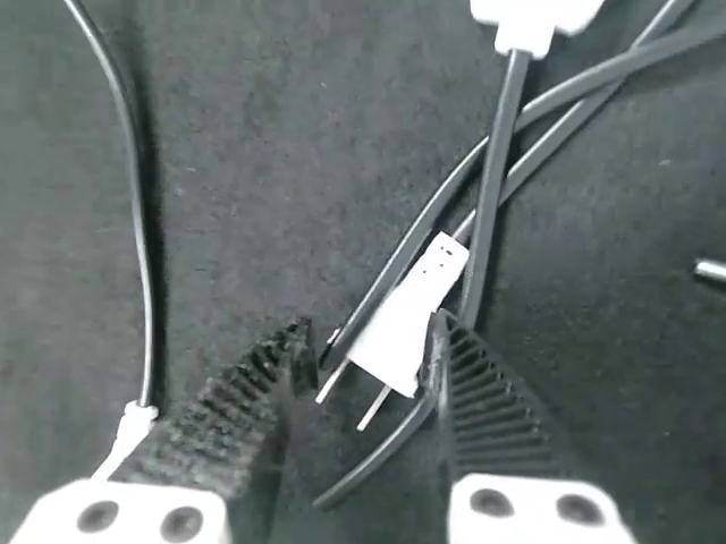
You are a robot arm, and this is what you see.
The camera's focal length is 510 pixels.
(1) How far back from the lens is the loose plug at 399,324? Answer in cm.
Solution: 13.0 cm.
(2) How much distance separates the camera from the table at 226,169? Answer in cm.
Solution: 14.0 cm.
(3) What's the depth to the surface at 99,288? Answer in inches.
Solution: 6.0 in.
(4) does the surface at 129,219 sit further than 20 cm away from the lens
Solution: Nope.
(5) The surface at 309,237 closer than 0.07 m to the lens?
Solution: Nope.
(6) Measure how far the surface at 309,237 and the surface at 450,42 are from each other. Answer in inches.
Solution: 2.3 in.
